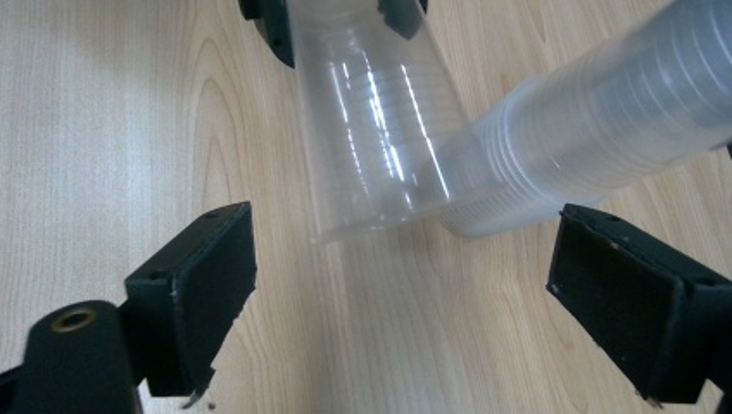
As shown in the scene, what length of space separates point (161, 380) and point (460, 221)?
0.20 meters

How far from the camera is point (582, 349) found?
266 mm

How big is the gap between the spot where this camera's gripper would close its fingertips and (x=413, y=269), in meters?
0.14

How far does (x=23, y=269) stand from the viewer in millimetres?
183

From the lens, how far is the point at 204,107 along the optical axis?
228mm

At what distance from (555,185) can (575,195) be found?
11 mm

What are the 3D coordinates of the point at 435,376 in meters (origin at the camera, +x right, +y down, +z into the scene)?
(0.043, 0.105, 0.231)

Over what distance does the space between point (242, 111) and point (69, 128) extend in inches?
3.61

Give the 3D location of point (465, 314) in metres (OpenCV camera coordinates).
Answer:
(0.066, 0.071, 0.246)

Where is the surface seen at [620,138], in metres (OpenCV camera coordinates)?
(0.094, -0.025, 0.137)

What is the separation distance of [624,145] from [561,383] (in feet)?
0.62

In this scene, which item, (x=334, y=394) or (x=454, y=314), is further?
(x=454, y=314)

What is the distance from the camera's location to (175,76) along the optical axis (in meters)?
0.23

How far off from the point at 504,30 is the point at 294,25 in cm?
24.7

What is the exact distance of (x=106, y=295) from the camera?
0.19m

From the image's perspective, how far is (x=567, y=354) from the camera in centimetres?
26.2

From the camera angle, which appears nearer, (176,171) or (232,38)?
(176,171)

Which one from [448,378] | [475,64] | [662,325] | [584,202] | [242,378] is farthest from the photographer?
[475,64]

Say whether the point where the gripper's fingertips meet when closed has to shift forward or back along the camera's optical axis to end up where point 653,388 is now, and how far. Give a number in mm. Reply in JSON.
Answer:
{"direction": "back", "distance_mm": 44}

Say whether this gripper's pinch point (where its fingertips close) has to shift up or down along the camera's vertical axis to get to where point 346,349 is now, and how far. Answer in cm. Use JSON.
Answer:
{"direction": "down", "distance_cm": 7.7}

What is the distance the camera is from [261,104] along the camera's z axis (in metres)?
0.24

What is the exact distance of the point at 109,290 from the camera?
19.1cm

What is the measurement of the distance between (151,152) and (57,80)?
0.06 metres

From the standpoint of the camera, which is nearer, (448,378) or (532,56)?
(448,378)

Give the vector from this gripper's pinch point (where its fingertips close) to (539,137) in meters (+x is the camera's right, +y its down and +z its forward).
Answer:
(0.067, -0.037, 0.051)

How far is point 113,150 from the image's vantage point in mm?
207

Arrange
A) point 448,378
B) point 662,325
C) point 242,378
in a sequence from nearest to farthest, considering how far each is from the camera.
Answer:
point 662,325, point 242,378, point 448,378
